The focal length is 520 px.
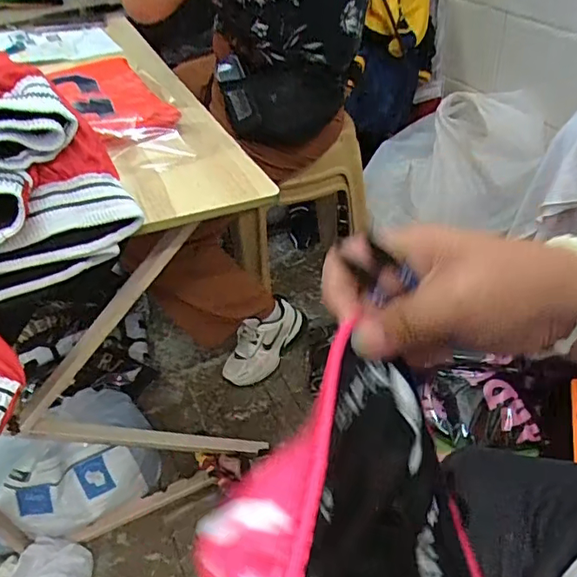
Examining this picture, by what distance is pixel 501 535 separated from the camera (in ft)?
1.454

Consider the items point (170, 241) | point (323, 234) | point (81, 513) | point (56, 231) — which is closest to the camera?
point (56, 231)

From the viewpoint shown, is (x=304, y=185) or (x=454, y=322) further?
(x=304, y=185)

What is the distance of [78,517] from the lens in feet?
3.130

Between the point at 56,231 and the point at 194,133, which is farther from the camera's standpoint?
the point at 194,133

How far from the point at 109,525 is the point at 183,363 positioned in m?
0.415

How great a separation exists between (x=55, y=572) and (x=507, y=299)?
96.5cm

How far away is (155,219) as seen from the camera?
60.8 cm

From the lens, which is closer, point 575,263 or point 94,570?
point 575,263

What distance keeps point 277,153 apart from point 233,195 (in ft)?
1.157

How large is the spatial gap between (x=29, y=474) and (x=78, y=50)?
0.830 m

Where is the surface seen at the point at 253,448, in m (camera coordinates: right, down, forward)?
(-0.072, 0.327, 1.066)

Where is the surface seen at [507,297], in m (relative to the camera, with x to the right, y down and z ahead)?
(0.103, 0.004, 0.246)

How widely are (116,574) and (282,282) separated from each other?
32.30 inches

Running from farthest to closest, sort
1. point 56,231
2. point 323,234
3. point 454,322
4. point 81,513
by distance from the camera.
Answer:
point 323,234, point 81,513, point 56,231, point 454,322

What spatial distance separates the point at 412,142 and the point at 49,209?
1189mm

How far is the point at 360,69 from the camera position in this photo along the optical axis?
132.5cm

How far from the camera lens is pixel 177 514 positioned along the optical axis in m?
1.021

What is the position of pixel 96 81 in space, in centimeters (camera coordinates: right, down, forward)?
(-32.2, -34.8, 87.6)

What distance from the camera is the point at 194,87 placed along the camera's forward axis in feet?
4.071

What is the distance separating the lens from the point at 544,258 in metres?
0.259

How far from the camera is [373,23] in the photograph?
143.9 cm

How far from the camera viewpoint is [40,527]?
3.089 feet
